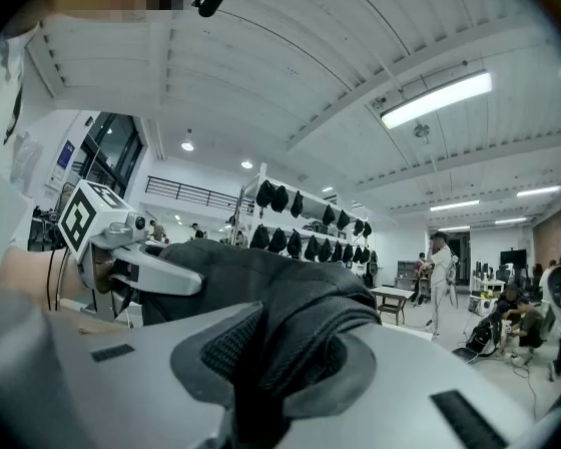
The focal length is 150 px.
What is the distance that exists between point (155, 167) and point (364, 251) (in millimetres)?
8359

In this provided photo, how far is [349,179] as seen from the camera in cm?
322.3

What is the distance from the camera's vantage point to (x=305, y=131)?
1929 mm

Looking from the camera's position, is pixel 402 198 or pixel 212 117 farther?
pixel 402 198

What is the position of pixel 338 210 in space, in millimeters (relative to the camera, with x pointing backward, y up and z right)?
(-1991, 187, 783)

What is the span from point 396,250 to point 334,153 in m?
4.295

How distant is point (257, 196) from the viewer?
1.324 m

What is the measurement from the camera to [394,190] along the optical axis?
324.4cm

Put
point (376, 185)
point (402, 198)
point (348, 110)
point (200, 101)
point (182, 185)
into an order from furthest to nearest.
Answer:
point (182, 185)
point (402, 198)
point (376, 185)
point (200, 101)
point (348, 110)

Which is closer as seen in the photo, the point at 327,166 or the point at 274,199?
the point at 274,199

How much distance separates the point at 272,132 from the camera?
2.151 meters

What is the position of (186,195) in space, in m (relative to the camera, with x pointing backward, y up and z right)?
(-6.245, 1.332, -4.272)

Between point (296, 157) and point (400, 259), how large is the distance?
4.824 meters

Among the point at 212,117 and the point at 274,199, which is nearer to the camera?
the point at 274,199

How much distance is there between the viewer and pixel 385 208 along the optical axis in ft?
14.024

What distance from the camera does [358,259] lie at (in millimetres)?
2092

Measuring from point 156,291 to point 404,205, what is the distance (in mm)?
5504

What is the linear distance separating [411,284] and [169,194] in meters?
10.047

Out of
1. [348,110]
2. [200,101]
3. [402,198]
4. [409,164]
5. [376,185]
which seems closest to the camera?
[348,110]

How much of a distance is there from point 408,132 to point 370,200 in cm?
241.9

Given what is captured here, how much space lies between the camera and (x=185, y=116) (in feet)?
5.925

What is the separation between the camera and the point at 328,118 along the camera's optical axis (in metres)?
1.556

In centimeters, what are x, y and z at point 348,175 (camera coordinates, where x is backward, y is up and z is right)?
(-305.8, 105.6, 145.9)
